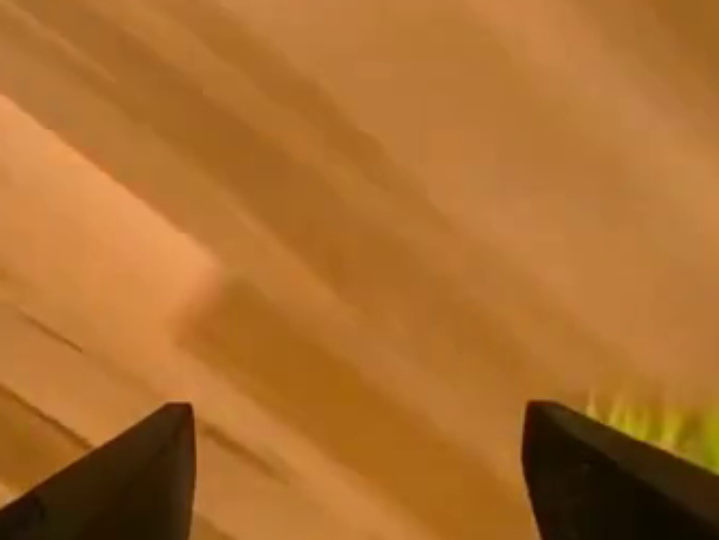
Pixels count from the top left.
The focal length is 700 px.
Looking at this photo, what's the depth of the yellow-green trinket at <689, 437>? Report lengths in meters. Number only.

0.191

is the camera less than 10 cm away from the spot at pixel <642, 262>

no

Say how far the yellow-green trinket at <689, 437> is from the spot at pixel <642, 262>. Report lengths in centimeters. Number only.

5.5

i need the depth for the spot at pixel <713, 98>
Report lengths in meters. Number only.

0.154

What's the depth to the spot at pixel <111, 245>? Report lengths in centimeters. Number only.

18.8

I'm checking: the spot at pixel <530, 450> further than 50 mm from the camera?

yes

